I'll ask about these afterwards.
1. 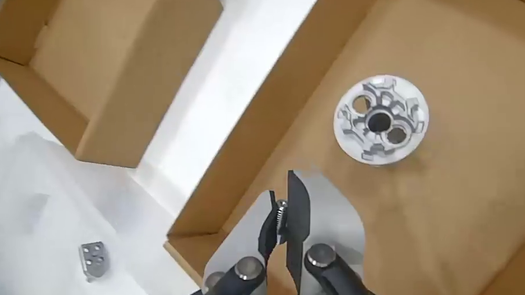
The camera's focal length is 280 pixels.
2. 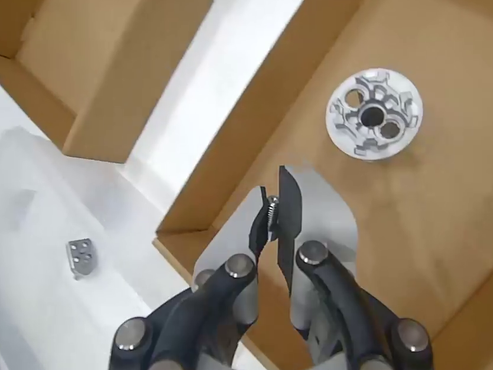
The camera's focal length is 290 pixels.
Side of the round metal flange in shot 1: right.
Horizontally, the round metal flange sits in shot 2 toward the right.
